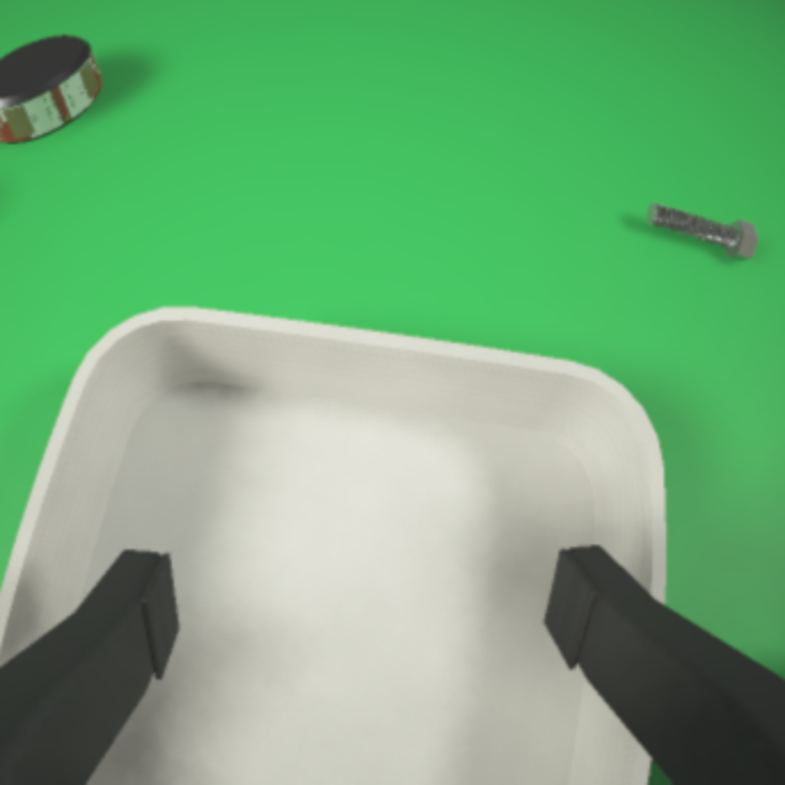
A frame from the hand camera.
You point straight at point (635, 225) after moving 14.8 cm right and 8.6 cm up.
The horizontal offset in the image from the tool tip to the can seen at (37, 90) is 17.2 cm left.
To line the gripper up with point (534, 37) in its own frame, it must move 23.2 cm up.
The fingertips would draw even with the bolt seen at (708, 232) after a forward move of 14.6 cm.
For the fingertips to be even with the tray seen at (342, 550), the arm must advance 6.6 cm.
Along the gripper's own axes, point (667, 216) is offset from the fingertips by 16.0 cm right, 9.1 cm up and 15.0 cm forward.
